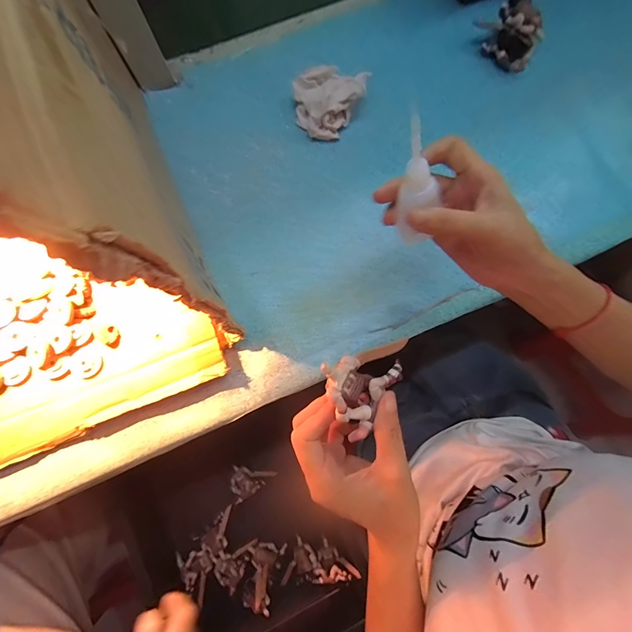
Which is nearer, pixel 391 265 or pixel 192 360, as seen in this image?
pixel 192 360

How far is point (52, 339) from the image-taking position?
0.983ft

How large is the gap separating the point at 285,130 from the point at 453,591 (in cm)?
46.5

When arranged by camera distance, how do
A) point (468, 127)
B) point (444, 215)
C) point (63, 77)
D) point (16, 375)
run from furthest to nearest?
point (468, 127) > point (16, 375) > point (444, 215) > point (63, 77)

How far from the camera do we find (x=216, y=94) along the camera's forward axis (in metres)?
0.39

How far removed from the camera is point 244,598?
1.709ft

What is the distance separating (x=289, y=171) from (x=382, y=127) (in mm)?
125

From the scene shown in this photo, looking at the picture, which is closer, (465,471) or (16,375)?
(16,375)

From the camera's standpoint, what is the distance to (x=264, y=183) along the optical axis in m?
0.36

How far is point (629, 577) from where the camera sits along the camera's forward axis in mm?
166

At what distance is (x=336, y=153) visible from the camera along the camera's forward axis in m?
0.37

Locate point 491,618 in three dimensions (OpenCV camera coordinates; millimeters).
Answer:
(108, 187, 195)

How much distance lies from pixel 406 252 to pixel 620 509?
257 mm

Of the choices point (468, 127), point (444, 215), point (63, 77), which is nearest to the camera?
point (63, 77)

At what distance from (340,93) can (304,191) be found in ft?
0.36

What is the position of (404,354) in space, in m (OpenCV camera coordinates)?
(0.143, 0.062, 0.512)

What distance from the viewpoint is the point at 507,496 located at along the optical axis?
0.28 meters

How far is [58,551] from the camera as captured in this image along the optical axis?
0.45 metres

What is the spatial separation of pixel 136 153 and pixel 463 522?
1.253 feet

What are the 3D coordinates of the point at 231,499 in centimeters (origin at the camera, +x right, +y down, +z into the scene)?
(-15.5, 33.6, 57.9)

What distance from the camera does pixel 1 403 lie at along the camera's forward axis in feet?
0.96

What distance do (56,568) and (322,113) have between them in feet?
2.24

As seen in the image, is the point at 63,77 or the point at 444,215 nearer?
the point at 63,77
